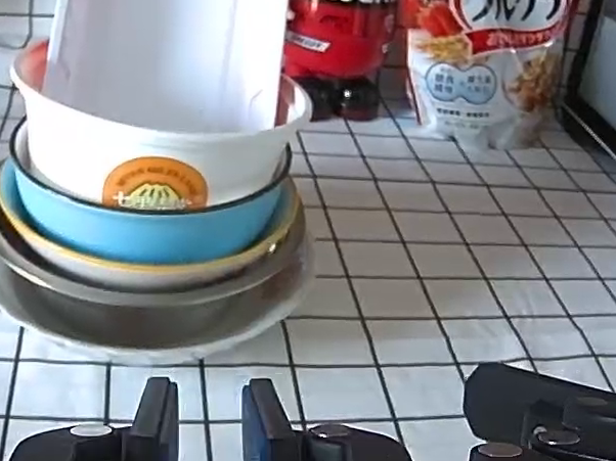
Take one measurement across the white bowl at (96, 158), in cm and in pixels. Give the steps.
Actual size ≈ 12.0 cm
Edge pixels: (26, 115), (282, 154)
Size in pixels = √((282 - 26)² + (154 - 115)²) = 259 px
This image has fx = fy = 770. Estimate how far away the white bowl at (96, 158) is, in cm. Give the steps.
Depth = focal length × actual size / size in pixels = 770 × 12.0 / 259 = 35.7 cm
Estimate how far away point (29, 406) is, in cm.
36.1
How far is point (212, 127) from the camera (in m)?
0.420
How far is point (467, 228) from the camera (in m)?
0.534
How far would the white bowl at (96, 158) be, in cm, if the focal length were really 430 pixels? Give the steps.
Depth = focal length × actual size / size in pixels = 430 × 12.0 / 259 = 19.9 cm
